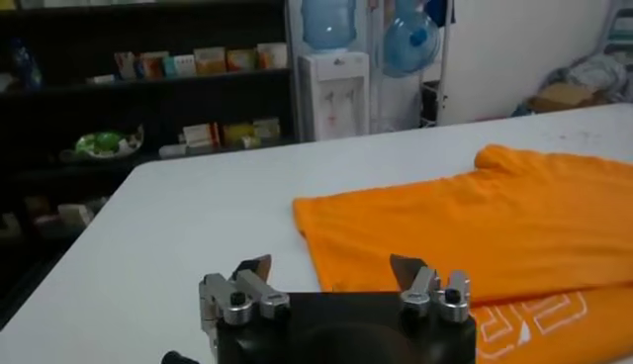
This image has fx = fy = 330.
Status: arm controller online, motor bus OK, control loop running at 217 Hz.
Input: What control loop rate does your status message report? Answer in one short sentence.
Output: The control loop is running at 217 Hz.
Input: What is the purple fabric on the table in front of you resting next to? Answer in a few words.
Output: The fabric is orange, not purple.
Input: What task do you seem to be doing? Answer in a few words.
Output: Folding a garment
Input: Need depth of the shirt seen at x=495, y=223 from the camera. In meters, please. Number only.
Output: 0.40
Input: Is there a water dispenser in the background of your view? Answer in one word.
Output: Yes
